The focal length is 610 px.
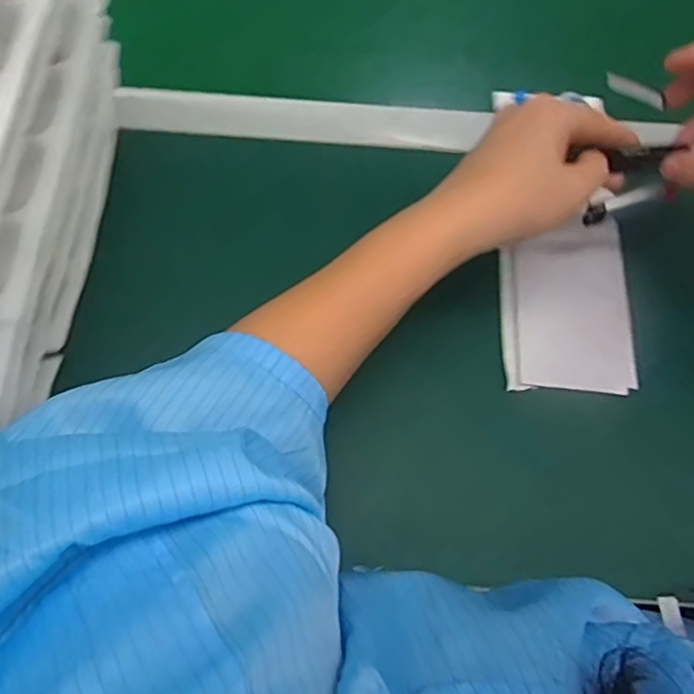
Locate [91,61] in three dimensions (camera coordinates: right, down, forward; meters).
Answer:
(-0.156, -0.174, 0.361)

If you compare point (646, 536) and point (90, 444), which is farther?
point (646, 536)

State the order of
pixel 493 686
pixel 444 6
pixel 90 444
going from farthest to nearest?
pixel 444 6
pixel 90 444
pixel 493 686

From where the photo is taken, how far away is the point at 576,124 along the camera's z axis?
0.321 metres

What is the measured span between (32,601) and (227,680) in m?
0.083

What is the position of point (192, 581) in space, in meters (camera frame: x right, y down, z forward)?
(-0.048, 0.072, 0.190)

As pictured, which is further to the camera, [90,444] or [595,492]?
[595,492]

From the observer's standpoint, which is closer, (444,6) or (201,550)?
(201,550)

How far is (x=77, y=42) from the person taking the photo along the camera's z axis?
341 mm

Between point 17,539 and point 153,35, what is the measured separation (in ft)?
1.612

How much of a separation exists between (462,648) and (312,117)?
377mm

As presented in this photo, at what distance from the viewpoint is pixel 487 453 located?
389 millimetres

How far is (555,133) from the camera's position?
0.314 metres

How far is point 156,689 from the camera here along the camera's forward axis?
166 millimetres

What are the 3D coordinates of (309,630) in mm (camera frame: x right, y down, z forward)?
(-12, 86, 190)

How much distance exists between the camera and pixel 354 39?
0.507 meters

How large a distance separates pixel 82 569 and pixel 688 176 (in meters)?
0.352

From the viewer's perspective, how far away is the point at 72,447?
21.6cm

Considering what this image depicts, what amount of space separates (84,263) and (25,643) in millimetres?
234

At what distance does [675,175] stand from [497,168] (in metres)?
0.116

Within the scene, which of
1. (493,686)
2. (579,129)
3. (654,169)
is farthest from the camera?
(654,169)

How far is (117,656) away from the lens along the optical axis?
17.0 cm

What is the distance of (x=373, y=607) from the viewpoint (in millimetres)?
241
